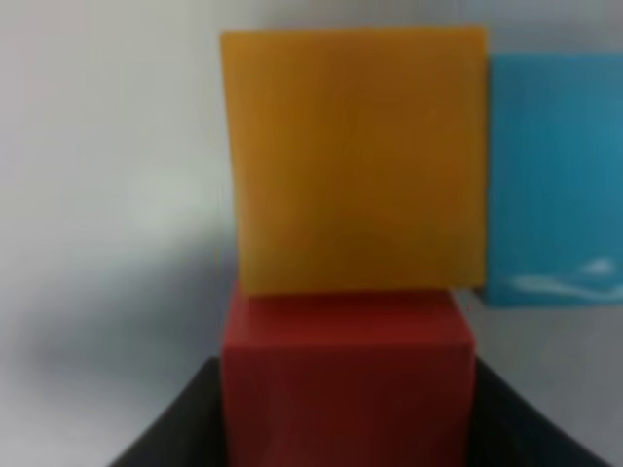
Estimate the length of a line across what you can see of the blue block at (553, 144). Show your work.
Real size ≈ 4.2 cm
Edge pixels: (553, 54), (553, 306)
Size in the image = 306 − 54 = 252 px
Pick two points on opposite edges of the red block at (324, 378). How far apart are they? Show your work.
Real size ≈ 4.2 cm
Edge pixels: (221, 378), (473, 378)
Size in the image = 473 − 221 = 252 px
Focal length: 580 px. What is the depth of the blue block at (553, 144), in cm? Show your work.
Distance = focal length × real size / size in the image = 580 × 4.2 / 252 = 9.7 cm
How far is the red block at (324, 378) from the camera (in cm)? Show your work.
Distance = focal length × real size / size in the image = 580 × 4.2 / 252 = 9.7 cm
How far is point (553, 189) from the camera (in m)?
0.098
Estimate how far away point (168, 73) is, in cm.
12.4
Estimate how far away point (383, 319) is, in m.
0.103
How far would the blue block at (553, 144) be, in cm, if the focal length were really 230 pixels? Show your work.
Distance = focal length × real size / size in the image = 230 × 4.2 / 252 = 3.8 cm
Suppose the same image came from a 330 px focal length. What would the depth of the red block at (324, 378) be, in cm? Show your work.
Distance = focal length × real size / size in the image = 330 × 4.2 / 252 = 5.5 cm
